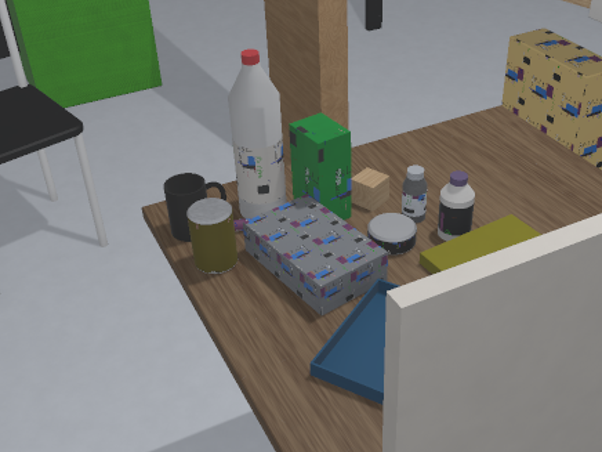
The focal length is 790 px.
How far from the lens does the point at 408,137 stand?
1.674 meters

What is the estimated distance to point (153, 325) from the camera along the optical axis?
2.356 m

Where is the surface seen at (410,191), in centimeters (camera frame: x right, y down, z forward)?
(19.4, -6.1, 138.2)

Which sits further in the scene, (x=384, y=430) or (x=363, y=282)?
(x=363, y=282)

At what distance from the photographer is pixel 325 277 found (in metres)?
1.211

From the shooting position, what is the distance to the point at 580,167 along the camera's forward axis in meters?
1.547

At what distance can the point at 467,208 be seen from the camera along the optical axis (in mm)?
1329

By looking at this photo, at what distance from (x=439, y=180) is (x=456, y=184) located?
8.55 inches

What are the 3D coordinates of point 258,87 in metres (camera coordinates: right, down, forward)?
(-0.070, -0.229, 1.305)

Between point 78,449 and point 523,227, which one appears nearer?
point 523,227

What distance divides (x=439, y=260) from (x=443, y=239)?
93mm

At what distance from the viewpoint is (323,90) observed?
2.525 meters

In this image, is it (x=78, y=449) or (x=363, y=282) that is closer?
(x=363, y=282)

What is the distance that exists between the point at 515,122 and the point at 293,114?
1.211 m

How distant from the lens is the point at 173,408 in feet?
6.855

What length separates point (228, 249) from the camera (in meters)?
1.306

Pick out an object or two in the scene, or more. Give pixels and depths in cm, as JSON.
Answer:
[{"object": "bottle", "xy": [456, 208], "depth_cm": 132.6}, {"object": "mug", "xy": [187, 201], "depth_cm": 135.5}, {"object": "box", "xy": [315, 253], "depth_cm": 126.0}, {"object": "block", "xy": [370, 188], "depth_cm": 143.1}]

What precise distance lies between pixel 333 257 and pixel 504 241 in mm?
306
